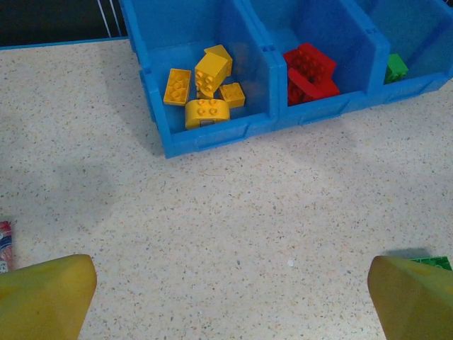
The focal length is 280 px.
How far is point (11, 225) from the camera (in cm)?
32.6
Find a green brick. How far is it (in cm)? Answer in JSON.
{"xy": [397, 69], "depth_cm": 45.2}
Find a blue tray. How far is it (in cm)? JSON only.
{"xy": [359, 32], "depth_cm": 37.2}
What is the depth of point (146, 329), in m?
0.292
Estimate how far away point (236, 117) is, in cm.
41.8
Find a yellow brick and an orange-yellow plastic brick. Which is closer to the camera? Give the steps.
Yellow brick: pixel (203, 112), depth ≈ 36.8 cm
Orange-yellow plastic brick: pixel (178, 84), depth ≈ 41.2 cm
Compare the depths: 36.8 < 41.2
Answer: yellow brick
